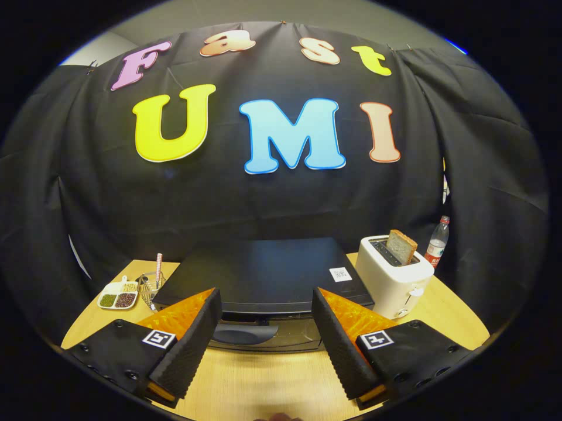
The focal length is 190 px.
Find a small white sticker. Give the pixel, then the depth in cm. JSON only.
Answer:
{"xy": [341, 274], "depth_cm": 27.9}

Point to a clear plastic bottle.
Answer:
(437, 241)

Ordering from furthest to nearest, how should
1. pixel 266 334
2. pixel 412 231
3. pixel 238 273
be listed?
1. pixel 412 231
2. pixel 238 273
3. pixel 266 334

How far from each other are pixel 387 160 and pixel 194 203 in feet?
2.487

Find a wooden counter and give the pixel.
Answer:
[267,379]

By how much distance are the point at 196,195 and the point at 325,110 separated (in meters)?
0.564

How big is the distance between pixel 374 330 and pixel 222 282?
0.815 ft

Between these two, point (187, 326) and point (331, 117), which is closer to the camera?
point (187, 326)

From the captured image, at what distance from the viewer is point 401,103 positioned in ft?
1.989

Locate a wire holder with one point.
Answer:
[147,287]

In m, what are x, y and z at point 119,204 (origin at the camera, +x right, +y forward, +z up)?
(-0.582, 0.491, 0.027)

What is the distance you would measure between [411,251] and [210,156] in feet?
2.080

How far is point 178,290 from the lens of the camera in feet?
0.762

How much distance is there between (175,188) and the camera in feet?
1.776

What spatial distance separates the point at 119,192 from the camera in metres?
0.482

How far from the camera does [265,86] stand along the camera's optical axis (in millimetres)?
522

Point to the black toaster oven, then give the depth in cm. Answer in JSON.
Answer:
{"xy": [261, 275], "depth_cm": 28.8}

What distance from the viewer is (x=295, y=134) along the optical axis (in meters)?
0.584

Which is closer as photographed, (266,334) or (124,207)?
(266,334)

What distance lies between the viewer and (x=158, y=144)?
1.597 ft

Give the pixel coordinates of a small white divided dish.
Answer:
(117, 296)

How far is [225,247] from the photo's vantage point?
39.5 cm

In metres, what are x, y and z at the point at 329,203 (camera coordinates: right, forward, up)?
(0.174, 0.663, 0.028)
